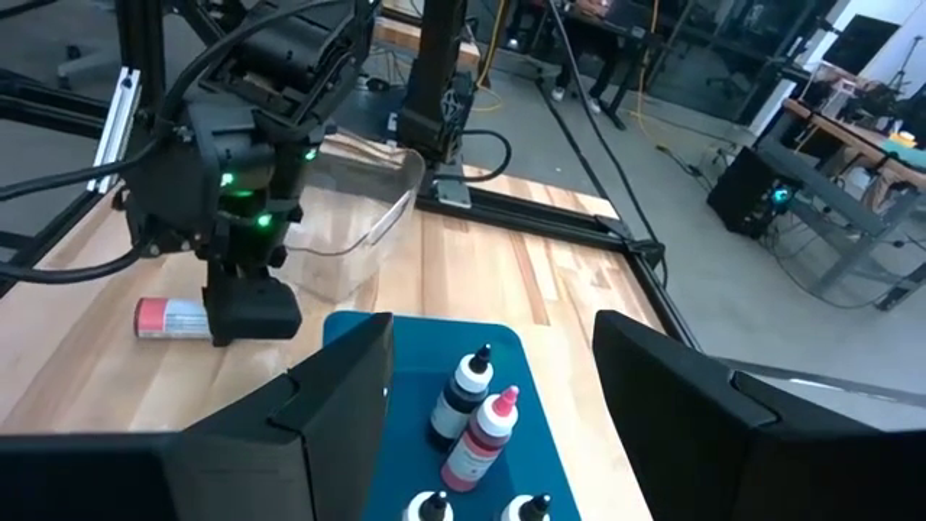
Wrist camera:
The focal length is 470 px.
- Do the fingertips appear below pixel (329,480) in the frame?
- no
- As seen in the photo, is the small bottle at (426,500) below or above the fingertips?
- below
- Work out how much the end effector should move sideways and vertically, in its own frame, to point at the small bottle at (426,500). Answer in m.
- 0.031 metres left; 0.173 metres down
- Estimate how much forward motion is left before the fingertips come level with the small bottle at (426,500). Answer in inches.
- 4.3 inches
